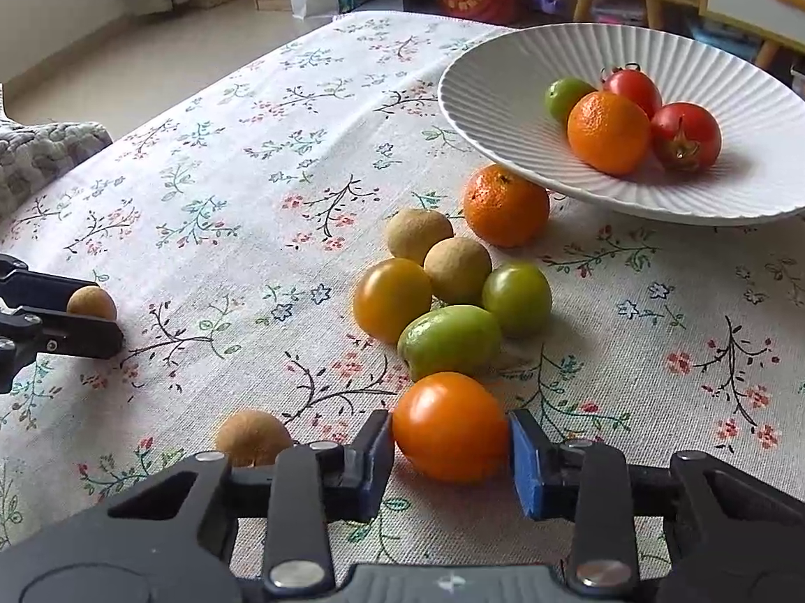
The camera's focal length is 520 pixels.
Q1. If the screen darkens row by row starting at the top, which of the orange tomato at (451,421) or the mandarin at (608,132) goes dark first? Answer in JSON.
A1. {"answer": "the mandarin"}

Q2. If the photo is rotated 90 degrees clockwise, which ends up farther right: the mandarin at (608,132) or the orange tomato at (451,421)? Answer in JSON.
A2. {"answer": "the mandarin"}

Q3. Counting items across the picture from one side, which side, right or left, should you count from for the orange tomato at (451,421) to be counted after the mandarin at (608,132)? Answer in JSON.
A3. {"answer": "right"}

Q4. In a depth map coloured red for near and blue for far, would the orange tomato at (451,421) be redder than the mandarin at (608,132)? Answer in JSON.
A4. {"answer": "yes"}

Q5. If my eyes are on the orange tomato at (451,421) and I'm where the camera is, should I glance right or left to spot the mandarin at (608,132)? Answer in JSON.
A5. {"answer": "right"}

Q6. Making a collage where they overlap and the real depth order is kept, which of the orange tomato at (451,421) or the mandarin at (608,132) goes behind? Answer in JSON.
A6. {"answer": "the mandarin"}

